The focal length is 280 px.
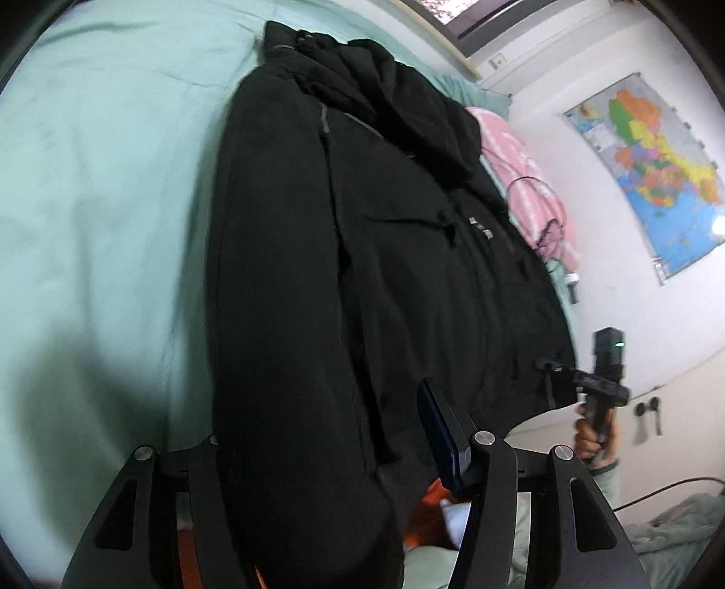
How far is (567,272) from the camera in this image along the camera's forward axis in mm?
830

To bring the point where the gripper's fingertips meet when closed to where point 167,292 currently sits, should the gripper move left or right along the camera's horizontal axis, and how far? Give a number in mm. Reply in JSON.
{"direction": "left", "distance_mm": 83}

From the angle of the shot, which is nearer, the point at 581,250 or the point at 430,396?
the point at 430,396

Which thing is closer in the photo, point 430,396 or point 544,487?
point 544,487

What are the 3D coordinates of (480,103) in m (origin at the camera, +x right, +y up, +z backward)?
(0.521, 0.897, -0.883)

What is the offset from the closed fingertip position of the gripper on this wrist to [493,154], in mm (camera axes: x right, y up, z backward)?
(477, 596, -676)

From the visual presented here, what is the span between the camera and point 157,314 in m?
0.099

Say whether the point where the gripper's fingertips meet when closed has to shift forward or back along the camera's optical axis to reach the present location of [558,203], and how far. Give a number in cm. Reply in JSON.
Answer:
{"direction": "forward", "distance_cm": 62.0}

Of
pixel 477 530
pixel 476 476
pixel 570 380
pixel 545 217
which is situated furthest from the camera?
pixel 545 217

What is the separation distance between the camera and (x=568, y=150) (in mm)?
879

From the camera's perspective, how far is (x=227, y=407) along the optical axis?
76 mm

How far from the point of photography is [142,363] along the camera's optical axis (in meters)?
0.089

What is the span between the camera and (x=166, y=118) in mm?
107

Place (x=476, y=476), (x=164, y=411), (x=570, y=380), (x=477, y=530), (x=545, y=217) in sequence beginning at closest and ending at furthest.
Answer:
(x=477, y=530) → (x=476, y=476) → (x=164, y=411) → (x=570, y=380) → (x=545, y=217)

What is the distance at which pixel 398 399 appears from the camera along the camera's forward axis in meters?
0.140

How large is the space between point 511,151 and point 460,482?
1.125 meters

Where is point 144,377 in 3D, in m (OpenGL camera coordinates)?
(-0.086, -0.026, -0.088)

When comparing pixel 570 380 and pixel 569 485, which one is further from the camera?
pixel 570 380

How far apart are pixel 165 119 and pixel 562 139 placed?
1.507m

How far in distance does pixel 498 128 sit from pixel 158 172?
3.916 ft

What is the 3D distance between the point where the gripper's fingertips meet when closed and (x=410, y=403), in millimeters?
32

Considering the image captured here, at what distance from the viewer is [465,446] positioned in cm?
7.0

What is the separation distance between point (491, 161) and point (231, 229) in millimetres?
996

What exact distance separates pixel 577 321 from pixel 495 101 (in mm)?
996

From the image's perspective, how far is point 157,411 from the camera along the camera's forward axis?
0.088 m

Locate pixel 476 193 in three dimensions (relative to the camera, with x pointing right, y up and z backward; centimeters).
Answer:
(17.0, 17.3, -36.2)
